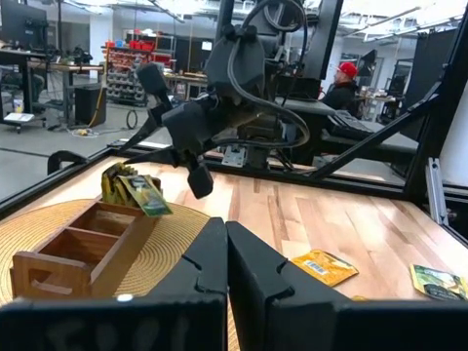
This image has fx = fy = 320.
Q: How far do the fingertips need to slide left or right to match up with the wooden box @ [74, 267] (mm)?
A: Best guess: 120 millimetres left.
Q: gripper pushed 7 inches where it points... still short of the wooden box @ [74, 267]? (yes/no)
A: No
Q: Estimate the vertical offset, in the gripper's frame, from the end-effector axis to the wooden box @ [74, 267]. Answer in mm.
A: It's 112 millimetres down in the gripper's frame.
